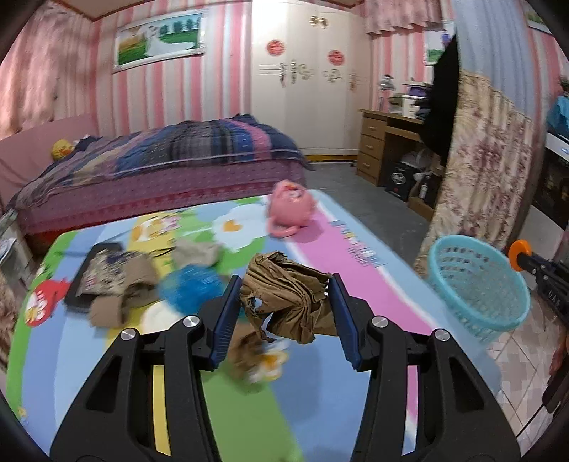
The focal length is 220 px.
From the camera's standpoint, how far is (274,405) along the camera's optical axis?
0.494 feet

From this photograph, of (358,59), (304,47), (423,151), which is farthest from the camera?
(358,59)

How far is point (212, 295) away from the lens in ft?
0.645

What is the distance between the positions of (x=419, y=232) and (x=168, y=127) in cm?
251.9

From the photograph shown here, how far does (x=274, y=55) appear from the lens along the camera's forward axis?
1857mm

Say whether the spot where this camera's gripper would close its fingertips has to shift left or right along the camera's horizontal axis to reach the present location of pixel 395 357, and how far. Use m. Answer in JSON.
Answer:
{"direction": "right", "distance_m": 0.035}

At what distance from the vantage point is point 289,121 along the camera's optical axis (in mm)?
2308

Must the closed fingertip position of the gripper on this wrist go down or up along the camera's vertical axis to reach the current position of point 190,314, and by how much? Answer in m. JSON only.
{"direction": "down", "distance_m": 0.049}

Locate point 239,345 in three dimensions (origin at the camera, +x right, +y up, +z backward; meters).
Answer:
(-0.042, -0.111, -0.182)

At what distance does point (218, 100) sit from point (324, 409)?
3.064m

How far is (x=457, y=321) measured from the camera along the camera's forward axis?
20.9 cm

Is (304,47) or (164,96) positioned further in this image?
(164,96)

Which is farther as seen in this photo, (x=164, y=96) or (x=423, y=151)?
(x=164, y=96)

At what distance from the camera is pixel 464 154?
0.560 meters

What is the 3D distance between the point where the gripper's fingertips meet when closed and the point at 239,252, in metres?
0.222

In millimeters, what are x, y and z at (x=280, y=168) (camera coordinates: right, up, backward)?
(-18, 297, -1098)

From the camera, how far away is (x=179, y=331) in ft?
0.216

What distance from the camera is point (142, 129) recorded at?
2.275 metres

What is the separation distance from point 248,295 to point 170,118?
3.051m

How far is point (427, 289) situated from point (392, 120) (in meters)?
1.879

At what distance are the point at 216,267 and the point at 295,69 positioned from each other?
2.482 metres

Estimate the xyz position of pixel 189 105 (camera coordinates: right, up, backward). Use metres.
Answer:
(-1.228, 1.576, -2.350)

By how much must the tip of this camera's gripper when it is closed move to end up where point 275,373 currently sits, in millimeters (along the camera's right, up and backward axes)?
(-8, -109, -50)

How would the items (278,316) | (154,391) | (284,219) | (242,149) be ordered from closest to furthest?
(278,316), (154,391), (284,219), (242,149)

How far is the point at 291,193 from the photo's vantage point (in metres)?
0.370

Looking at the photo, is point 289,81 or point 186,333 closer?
point 186,333

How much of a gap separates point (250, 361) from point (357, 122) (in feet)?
9.658
